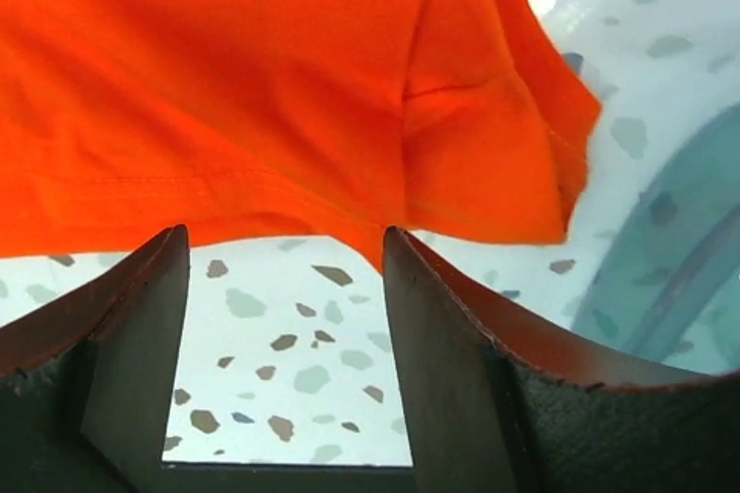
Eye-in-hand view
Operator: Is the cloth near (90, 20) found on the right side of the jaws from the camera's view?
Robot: no
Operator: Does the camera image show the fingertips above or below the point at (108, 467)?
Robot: above
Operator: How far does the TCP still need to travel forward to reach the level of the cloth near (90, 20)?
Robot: around 78 mm
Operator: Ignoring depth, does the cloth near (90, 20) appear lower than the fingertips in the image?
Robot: no
